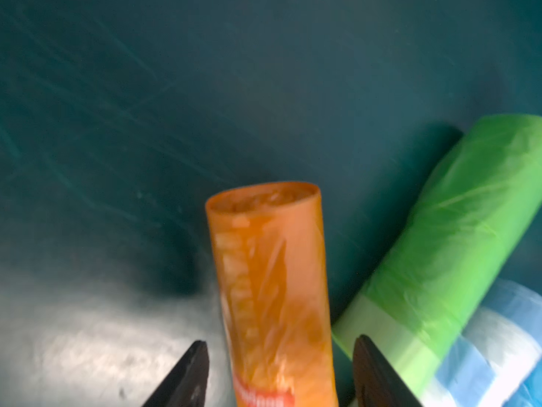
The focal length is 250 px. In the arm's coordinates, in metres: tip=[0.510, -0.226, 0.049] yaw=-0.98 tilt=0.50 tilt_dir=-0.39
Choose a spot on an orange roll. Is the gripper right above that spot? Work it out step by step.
Orange roll: at (273, 289)
Where the gripper would land: (278, 340)
Gap right in the image ≈ -0.010 m
Gap up in the image ≈ 0.031 m
Image right, in the arm's axes = (cos(yaw), sin(yaw)) = (cos(-0.98), sin(-0.98)) = (0.557, -0.830)
Image up, in the arm's axes = (-sin(yaw), cos(yaw)) = (0.830, 0.557)
Move = gap right × image right + gap up × image up = -0.010 × (0.557, -0.830) + 0.031 × (0.830, 0.557) = (0.020, 0.026) m
Target = tip + move = (0.510, -0.226) + (0.020, 0.026) = (0.530, -0.200) m
Distance to move = √(0.020² + 0.026²) = 0.033 m
Lined up (within 0.02 m)? 0.033 ≥ 0.02, so no
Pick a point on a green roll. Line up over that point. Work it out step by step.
Green roll: at (465, 231)
Where the gripper would land: (278, 340)
Gap right in the image ≈ 0.087 m
Gap up in the image ≈ 0.032 m
Image right, in the arm's axes = (cos(yaw), sin(yaw)) = (cos(-0.98), sin(-0.98)) = (0.557, -0.830)
Image up, in the arm's axes = (-sin(yaw), cos(yaw)) = (0.830, 0.557)
Move = gap right × image right + gap up × image up = 0.087 × (0.557, -0.830) + 0.032 × (0.830, 0.557) = (0.075, -0.054) m
Target = tip + move = (0.510, -0.226) + (0.075, -0.054) = (0.585, -0.280) m
Distance to move = √(0.075² + (-0.054)²) = 0.092 m
Lined up already (within 0.02 m)? 0.092 ≥ 0.02, so no
